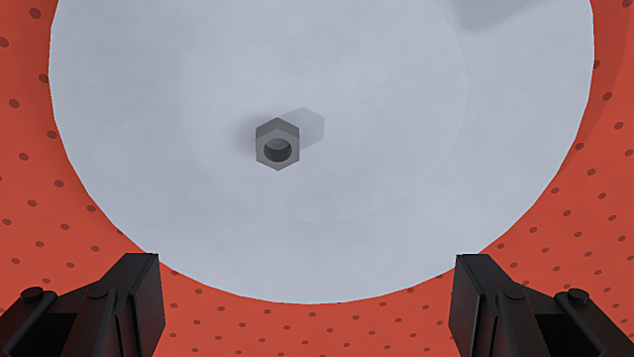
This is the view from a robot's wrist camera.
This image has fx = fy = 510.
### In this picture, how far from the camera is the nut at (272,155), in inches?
9.1

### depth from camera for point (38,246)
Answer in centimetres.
26.7

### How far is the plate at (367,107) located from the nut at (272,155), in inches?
1.9

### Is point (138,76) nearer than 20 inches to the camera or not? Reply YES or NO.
YES.

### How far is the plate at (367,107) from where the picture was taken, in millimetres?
227

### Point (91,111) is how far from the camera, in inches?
8.2

